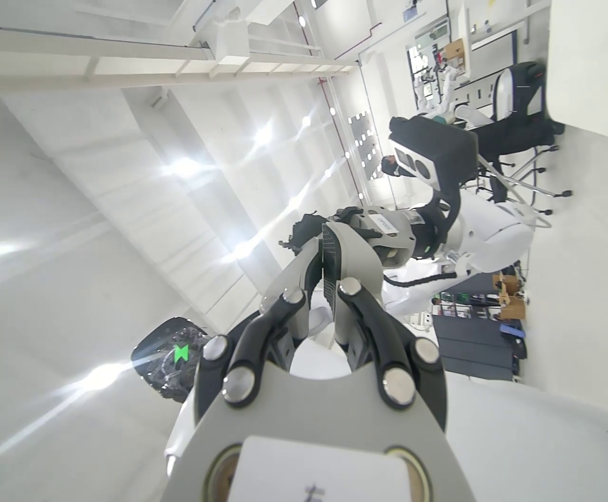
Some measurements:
The estimated depth of the spot at pixel <514, 304> from the camera is 336 centimeters.
In this image, the depth of the spot at pixel <333, 89> is roughly 709 centimeters.
Given the spot at pixel <532, 146> and the spot at pixel <83, 439>, the farther one from the lens is the spot at pixel <83, 439>.
Relative to the camera, the spot at pixel <147, 245> sits at a depth of 448 centimeters.
The image puts the spot at pixel <496, 371> at a depth of 400 centimeters.
Relative to the camera, the spot at pixel <169, 202> sits at a depth of 462 centimeters.
As the crow flies, the spot at pixel <169, 202> to the spot at pixel <514, 304> is 676 centimeters.
